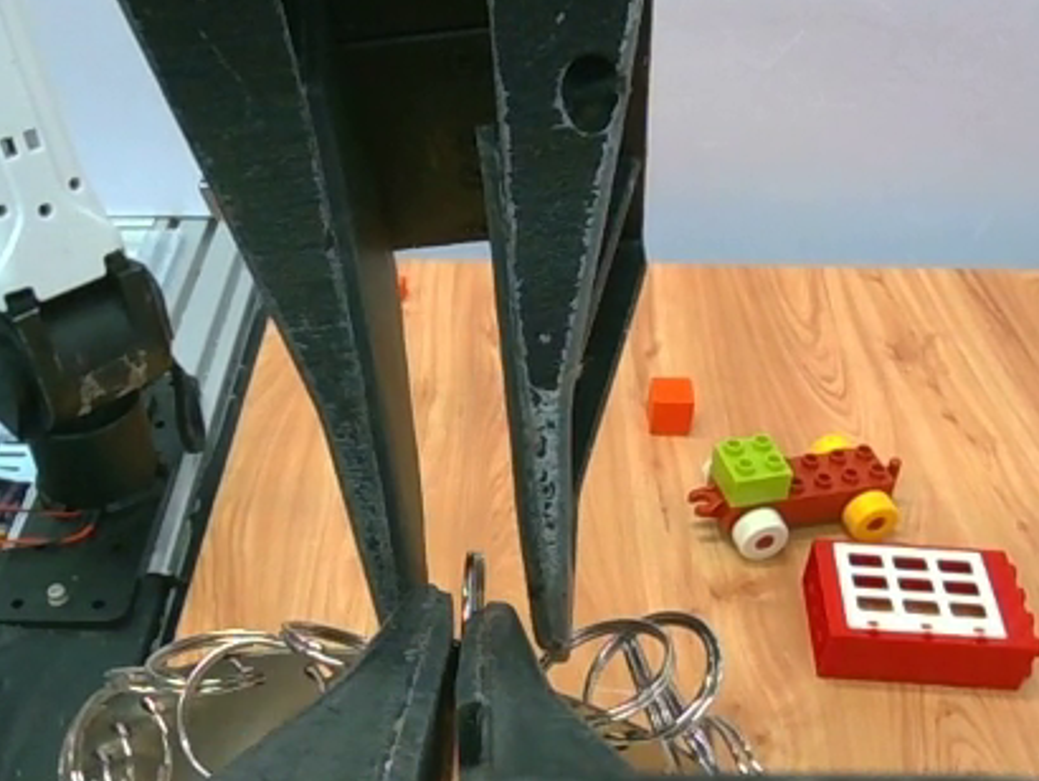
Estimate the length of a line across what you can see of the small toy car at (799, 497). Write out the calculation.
True span ≈ 10.8 cm
Edge pixels: (688, 497), (890, 497)
Span in pixels = 890 - 688 = 202 px
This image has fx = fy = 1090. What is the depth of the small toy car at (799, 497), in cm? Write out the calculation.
Depth = focal length · true span / span in pixels = 1090 · 10.8 / 202 = 58.3 cm
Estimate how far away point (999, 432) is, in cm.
66.3
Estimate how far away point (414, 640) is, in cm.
12.6
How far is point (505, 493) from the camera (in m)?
0.618
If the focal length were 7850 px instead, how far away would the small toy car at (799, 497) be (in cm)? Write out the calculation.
Depth = focal length · true span / span in pixels = 7850 · 10.8 / 202 = 419.7 cm
